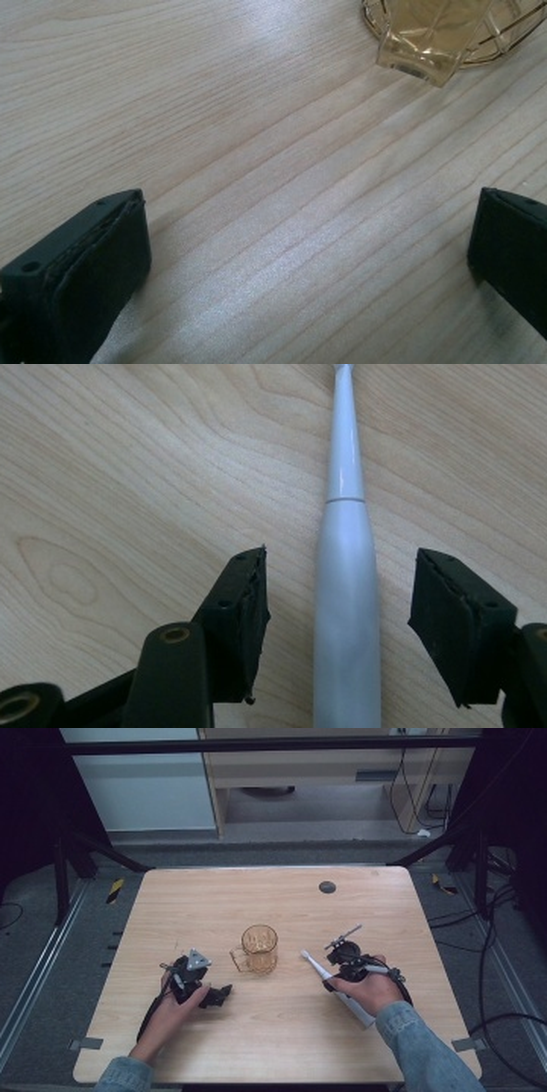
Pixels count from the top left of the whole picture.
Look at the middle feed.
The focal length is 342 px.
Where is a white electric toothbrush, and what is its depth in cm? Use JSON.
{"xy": [347, 600], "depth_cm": 11.1}
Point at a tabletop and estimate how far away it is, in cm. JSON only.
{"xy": [96, 480], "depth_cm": 15.1}
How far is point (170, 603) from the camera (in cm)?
14.4
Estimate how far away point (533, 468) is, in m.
0.15
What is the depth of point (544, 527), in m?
0.14
